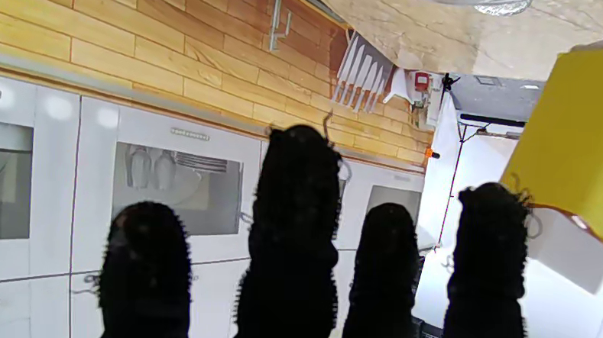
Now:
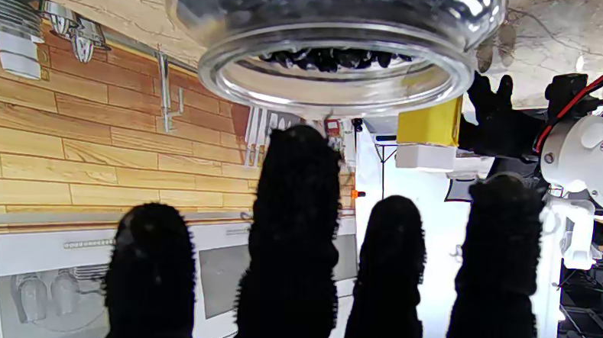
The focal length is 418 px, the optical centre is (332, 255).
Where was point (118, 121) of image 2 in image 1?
[232, 30]
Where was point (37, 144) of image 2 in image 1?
[165, 35]
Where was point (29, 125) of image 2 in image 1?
[161, 16]
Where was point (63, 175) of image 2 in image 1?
[179, 67]
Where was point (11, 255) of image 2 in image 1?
[130, 126]
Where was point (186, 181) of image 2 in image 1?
[278, 102]
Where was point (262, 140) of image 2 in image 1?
[353, 80]
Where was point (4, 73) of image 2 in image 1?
out of view
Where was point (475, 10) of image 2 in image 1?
out of view
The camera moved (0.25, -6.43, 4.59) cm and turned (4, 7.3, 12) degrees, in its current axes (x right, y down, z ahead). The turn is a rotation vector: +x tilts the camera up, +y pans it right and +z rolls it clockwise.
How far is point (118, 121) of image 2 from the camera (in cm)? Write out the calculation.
Same point in image 1: (232, 30)
Lens distortion: small
With the camera's turn undone = (232, 30) rotated by (-4, -7.3, -12) degrees = (135, 88)
Disparity in y = 88 - 121 = -33 px
Pixels from centre = 88 - 255 = -167 px
Depth = (focal length * move down - pixels from centre * move ahead) / disparity = (418 * (-6.43) - (-167) * 4.59) / (-33) = (-2687.74 - (-766.53)) / (-33) = -1921.21 / (-33) = 58.2 cm
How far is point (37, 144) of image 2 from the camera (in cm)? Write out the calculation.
Same point in image 1: (165, 35)
Lens distortion: small
With the camera's turn undone = (165, 35) rotated by (-4, -7.3, -12) degrees = (65, 103)
Disparity in y = 103 - 144 = -41 px
Pixels from centre = 103 - 255 = -152 px
Depth = (focal length * move down - pixels from centre * move ahead) / disparity = (418 * (-6.43) - (-152) * 4.59) / (-41) = (-2687.74 - (-697.68)) / (-41) = -1990.06 / (-41) = 48.5 cm
